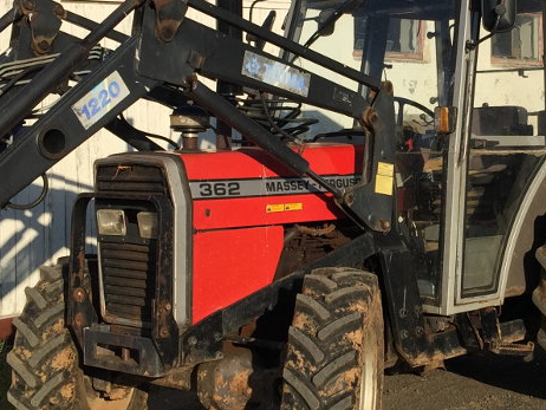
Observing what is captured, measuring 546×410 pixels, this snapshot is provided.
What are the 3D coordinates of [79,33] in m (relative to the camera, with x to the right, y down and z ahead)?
(-1.29, -1.14, 7.13)

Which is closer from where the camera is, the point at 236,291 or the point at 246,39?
the point at 236,291

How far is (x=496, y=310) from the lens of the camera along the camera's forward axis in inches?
222

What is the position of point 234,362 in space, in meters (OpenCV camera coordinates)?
(-0.17, 0.69, 4.75)

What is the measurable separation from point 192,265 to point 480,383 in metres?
2.67

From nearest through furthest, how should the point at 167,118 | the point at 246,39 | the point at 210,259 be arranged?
the point at 210,259 → the point at 246,39 → the point at 167,118

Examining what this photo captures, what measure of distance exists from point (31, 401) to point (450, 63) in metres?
2.55

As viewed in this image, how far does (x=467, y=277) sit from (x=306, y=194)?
92 centimetres

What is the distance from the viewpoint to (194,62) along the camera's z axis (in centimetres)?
456

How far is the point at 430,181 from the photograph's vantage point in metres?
5.31

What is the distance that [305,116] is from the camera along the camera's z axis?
5923 mm

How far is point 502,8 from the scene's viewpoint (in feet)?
16.1

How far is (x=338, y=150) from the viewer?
5293 millimetres

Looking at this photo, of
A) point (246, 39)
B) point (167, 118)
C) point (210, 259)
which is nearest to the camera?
point (210, 259)

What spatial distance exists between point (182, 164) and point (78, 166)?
336 cm

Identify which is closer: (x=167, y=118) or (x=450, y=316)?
(x=450, y=316)

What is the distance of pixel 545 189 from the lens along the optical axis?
580cm

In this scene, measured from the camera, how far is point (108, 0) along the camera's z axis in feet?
26.3

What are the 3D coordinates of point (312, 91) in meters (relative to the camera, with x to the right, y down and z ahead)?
(0.18, -0.52, 4.97)

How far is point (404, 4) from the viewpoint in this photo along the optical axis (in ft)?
18.1

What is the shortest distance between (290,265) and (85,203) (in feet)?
3.29

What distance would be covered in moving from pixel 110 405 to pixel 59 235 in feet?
9.27

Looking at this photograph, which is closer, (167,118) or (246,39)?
(246,39)
